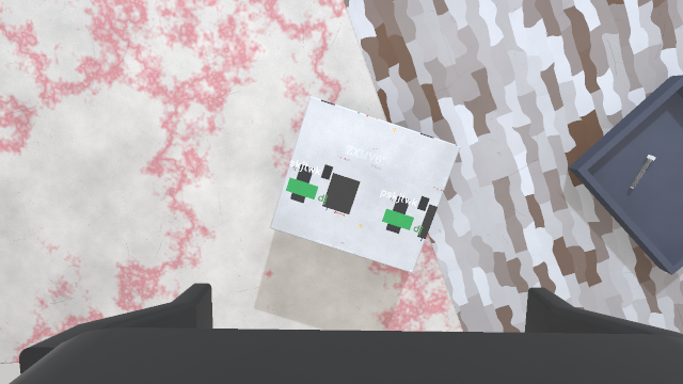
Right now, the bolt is 36.3 centimetres from the gripper tips.
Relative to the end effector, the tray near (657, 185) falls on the right.
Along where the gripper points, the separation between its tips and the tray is 25.2 centimetres.
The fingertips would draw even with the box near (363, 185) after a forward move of 20.2 centimetres.
